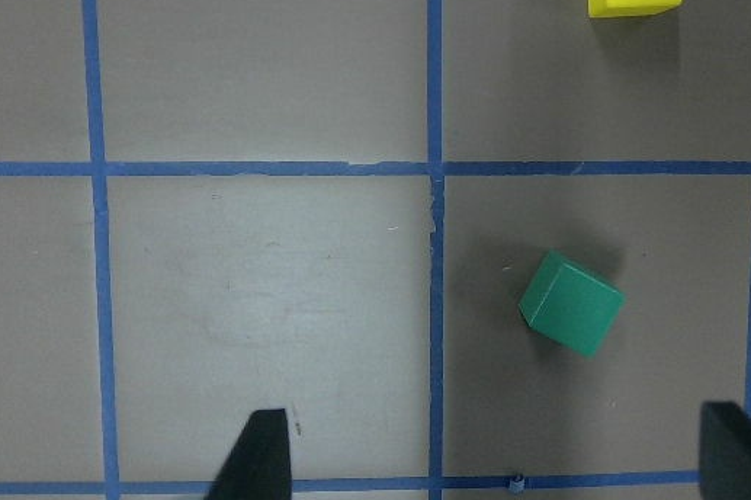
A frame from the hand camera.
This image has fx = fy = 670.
10 centimetres wide hole, the green cube pass or not
Answer in JSON.
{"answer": true}
